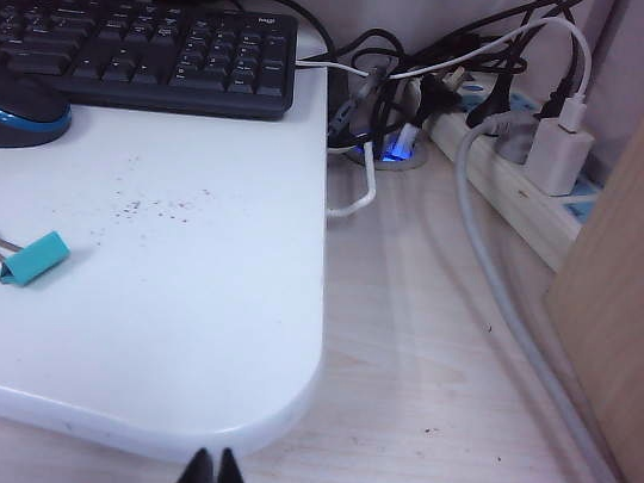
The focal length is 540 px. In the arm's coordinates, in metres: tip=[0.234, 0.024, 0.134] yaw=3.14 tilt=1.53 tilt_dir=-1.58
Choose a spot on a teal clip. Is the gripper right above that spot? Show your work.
Teal clip: at (29, 259)
Where the gripper would land: below the picture
Error right in the picture ≈ -0.087 m
Error up in the picture ≈ 0.120 m
Picture right, in the arm's axes = (cos(yaw), sin(yaw)) = (cos(3.14), sin(3.14)) = (-1.000, 0.002)
Picture up, in the arm's axes = (-sin(yaw), cos(yaw)) = (-0.002, -1.000)
Move = error right × picture right + error up × picture up = -0.087 × (-1.000, 0.002) + 0.120 × (-0.002, -1.000) = (0.087, -0.120) m
Target = tip + move = (0.234, 0.024) + (0.087, -0.120) = (0.321, -0.096) m
Length of the move = √(0.087² + (-0.120)²) = 0.148 m
Lined up (within 0.02 m)? 0.148 ≥ 0.02, so no
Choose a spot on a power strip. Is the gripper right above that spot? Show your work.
Power strip: at (531, 210)
Where the gripper would land: below the picture
Error right in the picture ≈ 0.183 m
Error up in the picture ≈ 0.254 m
Picture right, in the arm's axes = (cos(yaw), sin(yaw)) = (cos(3.14), sin(3.14)) = (-1.000, 0.002)
Picture up, in the arm's axes = (-sin(yaw), cos(yaw)) = (-0.002, -1.000)
Move = error right × picture right + error up × picture up = 0.183 × (-1.000, 0.002) + 0.254 × (-0.002, -1.000) = (-0.184, -0.254) m
Target = tip + move = (0.234, 0.024) + (-0.184, -0.254) = (0.050, -0.230) m
Length of the move = √((-0.184)² + (-0.254)²) = 0.314 m
Lined up (within 0.02 m)? 0.314 ≥ 0.02, so no
